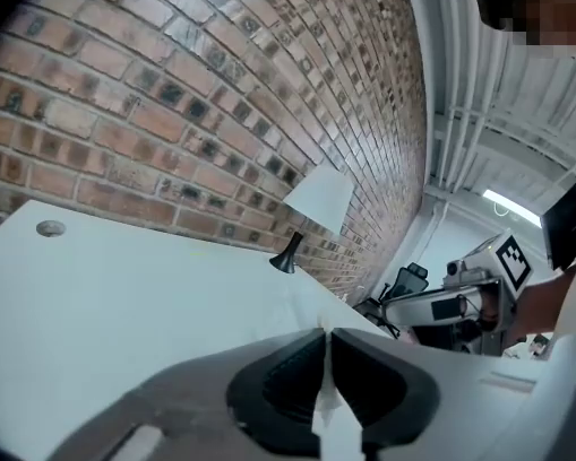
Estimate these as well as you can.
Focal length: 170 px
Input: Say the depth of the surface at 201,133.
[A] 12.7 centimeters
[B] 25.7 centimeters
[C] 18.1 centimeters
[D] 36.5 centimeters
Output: D
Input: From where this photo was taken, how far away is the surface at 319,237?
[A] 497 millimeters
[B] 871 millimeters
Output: B
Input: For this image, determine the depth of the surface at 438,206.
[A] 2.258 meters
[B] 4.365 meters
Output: A
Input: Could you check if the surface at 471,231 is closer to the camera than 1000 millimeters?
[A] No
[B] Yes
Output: A
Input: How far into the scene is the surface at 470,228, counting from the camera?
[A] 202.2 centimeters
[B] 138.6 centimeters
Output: A
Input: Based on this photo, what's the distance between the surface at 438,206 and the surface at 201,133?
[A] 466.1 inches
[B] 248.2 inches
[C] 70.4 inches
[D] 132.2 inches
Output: D
